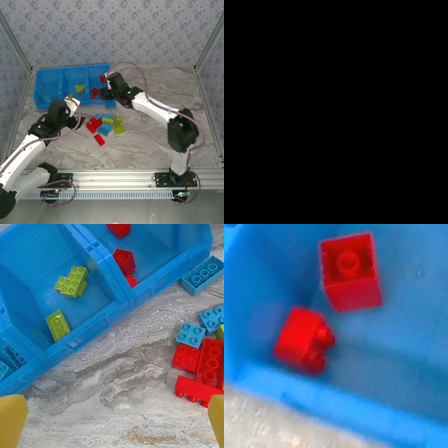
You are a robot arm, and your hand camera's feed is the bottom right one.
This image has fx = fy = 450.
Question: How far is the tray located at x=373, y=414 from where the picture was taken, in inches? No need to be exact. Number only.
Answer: 9

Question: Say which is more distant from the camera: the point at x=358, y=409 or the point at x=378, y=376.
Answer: point at x=378, y=376

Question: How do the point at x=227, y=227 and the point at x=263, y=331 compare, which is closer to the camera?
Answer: point at x=227, y=227

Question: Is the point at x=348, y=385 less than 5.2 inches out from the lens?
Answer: No

